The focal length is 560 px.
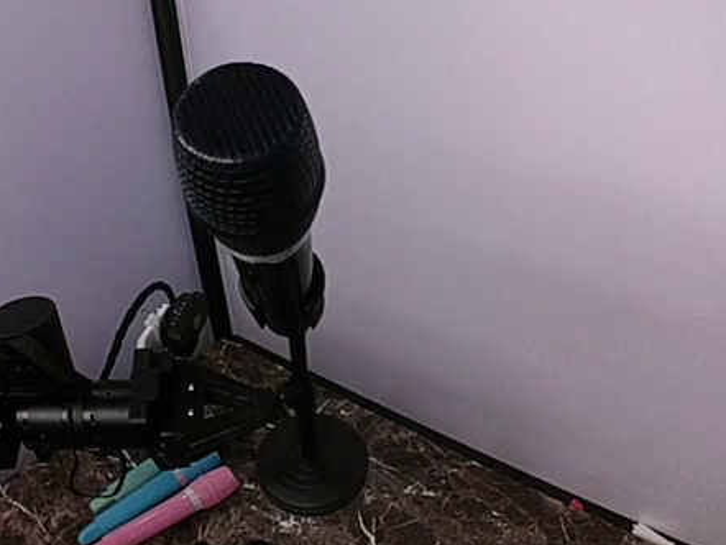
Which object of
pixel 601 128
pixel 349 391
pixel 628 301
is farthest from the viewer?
pixel 349 391

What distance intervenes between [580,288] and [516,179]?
5.47 inches

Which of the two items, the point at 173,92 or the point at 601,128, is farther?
the point at 173,92

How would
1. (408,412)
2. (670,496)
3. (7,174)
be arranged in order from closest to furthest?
1. (670,496)
2. (7,174)
3. (408,412)

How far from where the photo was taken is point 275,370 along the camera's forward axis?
38.13 inches

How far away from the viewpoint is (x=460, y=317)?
28.59 inches

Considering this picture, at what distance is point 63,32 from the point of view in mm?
694

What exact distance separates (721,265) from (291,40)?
58.2 centimetres

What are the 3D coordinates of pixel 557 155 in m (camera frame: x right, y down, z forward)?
(0.204, -0.123, 0.559)

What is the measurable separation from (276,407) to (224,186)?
0.297m

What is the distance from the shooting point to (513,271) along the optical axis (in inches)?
25.62

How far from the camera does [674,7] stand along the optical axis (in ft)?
1.381

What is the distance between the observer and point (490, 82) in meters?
0.570

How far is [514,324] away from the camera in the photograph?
0.677m

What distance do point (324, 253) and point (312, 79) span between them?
26.0cm

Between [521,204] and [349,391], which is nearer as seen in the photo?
[521,204]

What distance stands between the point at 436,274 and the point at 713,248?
349mm

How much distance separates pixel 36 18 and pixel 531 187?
0.697 m

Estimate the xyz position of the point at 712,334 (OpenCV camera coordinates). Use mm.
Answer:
(371, 59, 518)

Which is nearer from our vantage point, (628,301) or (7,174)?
(628,301)

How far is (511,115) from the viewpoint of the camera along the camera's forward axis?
22.55 inches

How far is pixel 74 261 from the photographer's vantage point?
2.679 feet

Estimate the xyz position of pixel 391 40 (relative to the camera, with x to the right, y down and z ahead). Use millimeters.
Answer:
(38, -270, 620)
